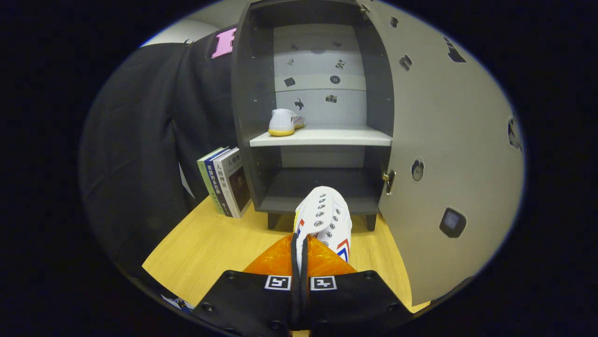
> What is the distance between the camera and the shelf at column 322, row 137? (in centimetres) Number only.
32.2
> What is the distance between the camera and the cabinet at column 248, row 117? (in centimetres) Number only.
32.5
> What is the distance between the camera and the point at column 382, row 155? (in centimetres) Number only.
36.2
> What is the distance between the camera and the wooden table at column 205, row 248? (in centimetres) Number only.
34.7
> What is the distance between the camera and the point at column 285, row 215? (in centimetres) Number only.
49.2
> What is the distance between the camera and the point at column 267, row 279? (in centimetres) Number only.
6.5
